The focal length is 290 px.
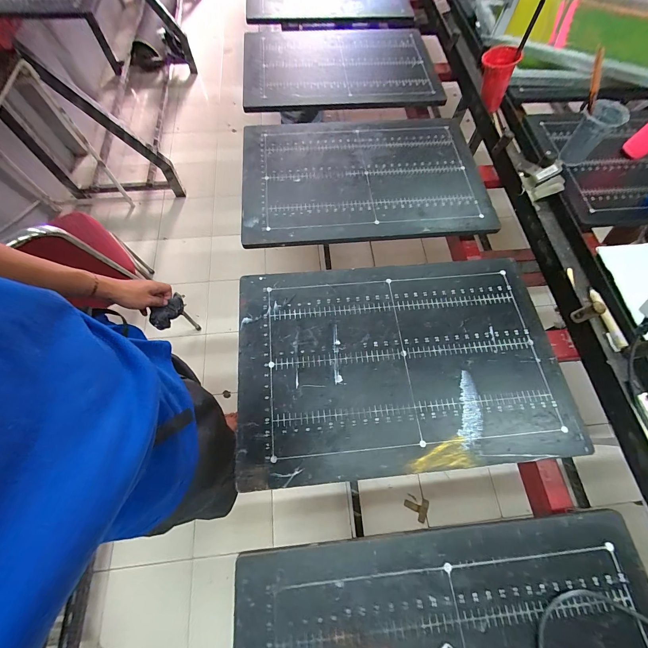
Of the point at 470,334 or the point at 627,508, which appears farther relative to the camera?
the point at 627,508

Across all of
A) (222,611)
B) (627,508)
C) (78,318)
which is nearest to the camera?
(78,318)

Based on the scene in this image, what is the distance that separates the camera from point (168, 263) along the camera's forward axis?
172.5 centimetres

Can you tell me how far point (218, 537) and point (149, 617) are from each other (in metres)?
0.35

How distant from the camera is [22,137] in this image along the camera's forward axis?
62.49 inches

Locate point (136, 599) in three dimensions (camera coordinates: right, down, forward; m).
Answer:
(-0.719, 1.055, 1.111)

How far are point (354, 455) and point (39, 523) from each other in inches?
15.00

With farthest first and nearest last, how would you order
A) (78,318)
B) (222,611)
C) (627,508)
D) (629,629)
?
(627,508), (222,611), (629,629), (78,318)

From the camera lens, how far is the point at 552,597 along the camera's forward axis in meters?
0.42

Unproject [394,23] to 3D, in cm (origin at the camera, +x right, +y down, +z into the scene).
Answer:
(25.6, -109.1, 105.1)

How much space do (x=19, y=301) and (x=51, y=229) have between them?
23.99 inches

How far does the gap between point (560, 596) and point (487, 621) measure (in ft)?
0.38

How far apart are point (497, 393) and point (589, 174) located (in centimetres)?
72.6

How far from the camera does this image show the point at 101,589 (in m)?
1.12

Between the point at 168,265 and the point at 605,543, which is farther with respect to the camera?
the point at 168,265

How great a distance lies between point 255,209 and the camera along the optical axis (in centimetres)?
69.8

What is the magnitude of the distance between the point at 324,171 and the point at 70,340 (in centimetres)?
65.5

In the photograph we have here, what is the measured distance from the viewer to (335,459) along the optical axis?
47.8 centimetres

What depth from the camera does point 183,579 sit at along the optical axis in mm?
1134

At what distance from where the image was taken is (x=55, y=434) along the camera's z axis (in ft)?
0.84

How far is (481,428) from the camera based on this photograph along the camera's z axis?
0.50 meters

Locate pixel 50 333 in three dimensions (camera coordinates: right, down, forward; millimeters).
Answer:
(-287, 10, 304)

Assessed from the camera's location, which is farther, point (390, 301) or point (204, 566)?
point (204, 566)
